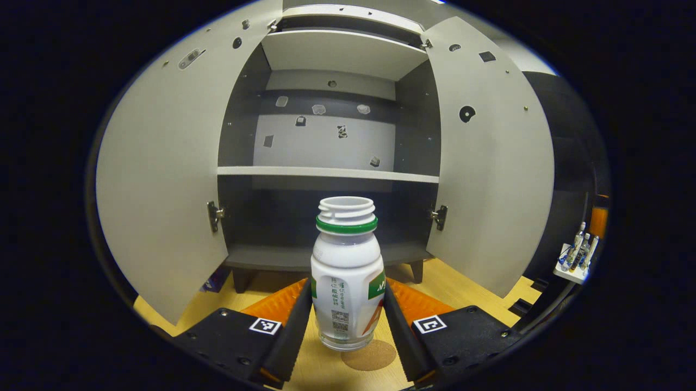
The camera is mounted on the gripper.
[request] Need depth of the spot at 390,126 from the camera. Reply in plain English.
[reply] Roughly 56.9 cm from the viewpoint.
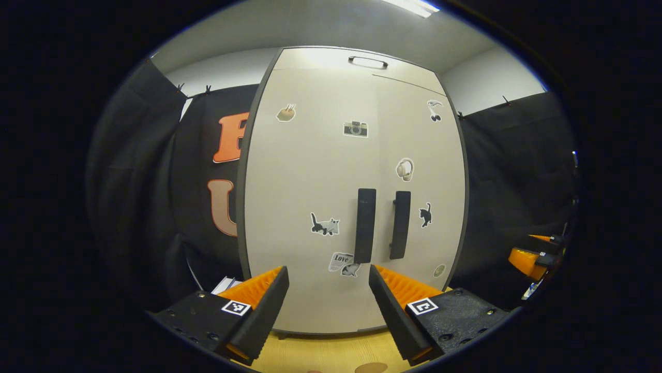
[request] Need depth of the spot at 435,99 from the camera. Reply in plain English.
[reply] Roughly 32.8 cm from the viewpoint.
